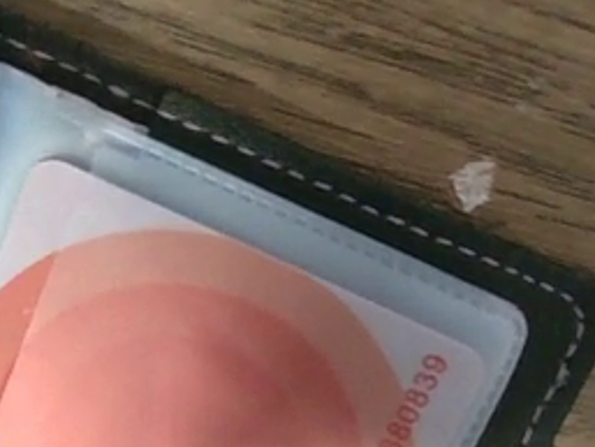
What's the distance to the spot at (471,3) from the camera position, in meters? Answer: ~0.102 meters
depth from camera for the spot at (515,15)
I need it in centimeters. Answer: ~10.2 centimeters
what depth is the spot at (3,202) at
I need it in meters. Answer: ~0.099 meters
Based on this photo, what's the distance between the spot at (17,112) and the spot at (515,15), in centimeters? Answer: ~5.5 centimeters
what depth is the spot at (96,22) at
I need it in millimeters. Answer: ~103 millimeters
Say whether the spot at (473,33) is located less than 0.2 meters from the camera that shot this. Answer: yes
